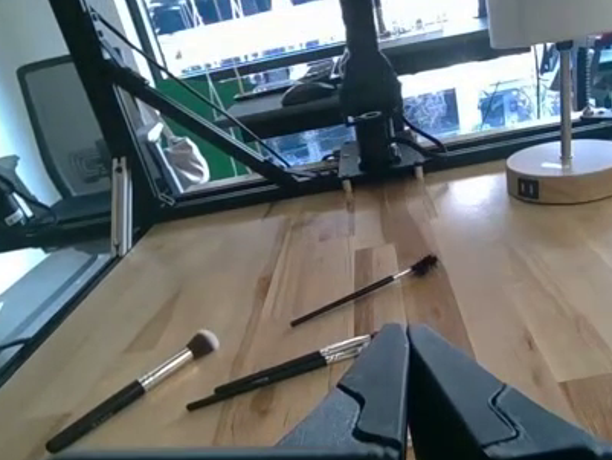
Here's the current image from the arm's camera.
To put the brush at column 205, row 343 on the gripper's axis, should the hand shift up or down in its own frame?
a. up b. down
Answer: b.
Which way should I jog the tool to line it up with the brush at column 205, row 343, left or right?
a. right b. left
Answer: b.
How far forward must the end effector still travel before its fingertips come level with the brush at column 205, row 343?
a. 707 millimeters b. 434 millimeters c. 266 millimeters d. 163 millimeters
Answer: c.
